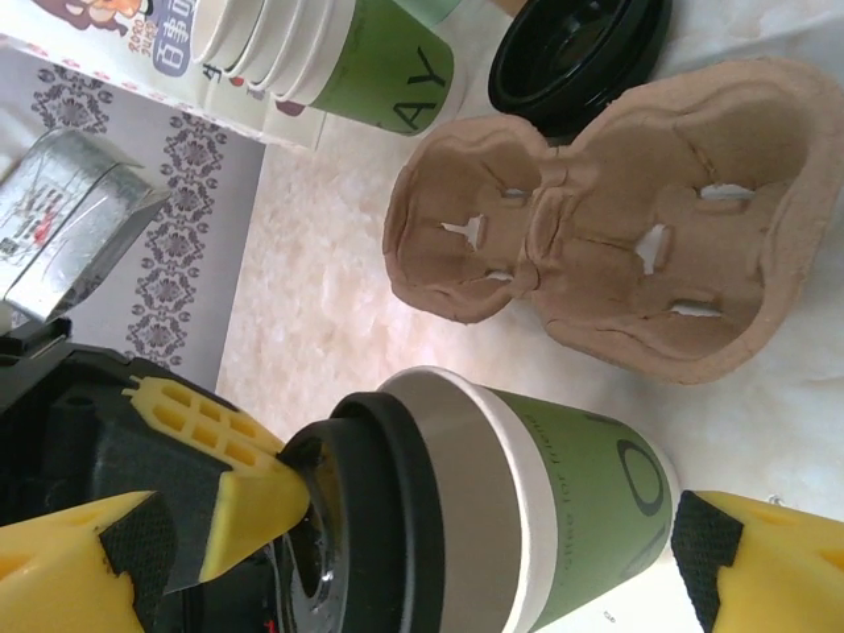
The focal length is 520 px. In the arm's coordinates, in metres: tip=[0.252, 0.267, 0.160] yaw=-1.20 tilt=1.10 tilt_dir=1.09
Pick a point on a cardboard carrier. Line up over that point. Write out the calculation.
Cardboard carrier: pixel (592, 224)
Spot straight below the gripper: (757, 493)
Offset right in the picture: about -0.037 m
Offset up in the picture: about 0.111 m
Picture right, in the arm's axes = (cos(yaw), sin(yaw)) = (cos(-1.20), sin(-1.20)) = (0.362, -0.932)
Picture up, in the arm's axes = (-sin(yaw), cos(yaw)) = (0.932, 0.362)
Move = offset right * picture right + offset up * picture up = -0.037 * (0.362, -0.932) + 0.111 * (0.932, 0.362) = (0.090, 0.075) m
New position = tip + move = (0.252, 0.267) + (0.090, 0.075) = (0.342, 0.342) m
Length of the move = sqrt(0.090^2 + 0.075^2) = 0.117 m
Lined up before moving (within 0.02 m)? 0.117 >= 0.02, so no
